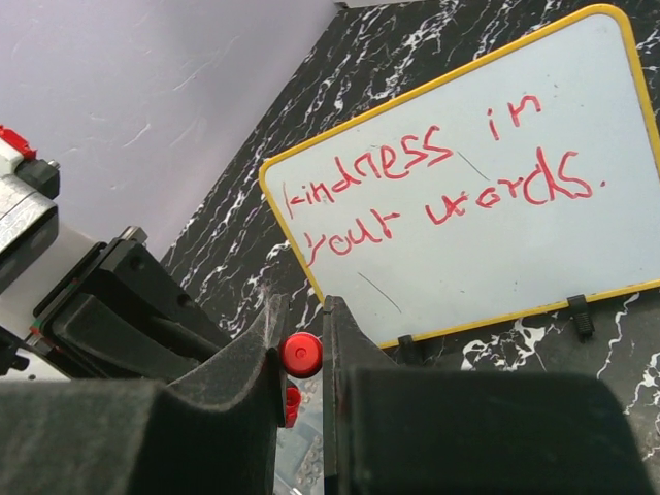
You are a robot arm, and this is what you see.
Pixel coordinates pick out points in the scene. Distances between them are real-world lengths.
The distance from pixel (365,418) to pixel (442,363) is 416 millimeters.
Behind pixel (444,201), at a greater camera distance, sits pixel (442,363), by 61 millimeters.
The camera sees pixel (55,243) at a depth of 217 millimeters.
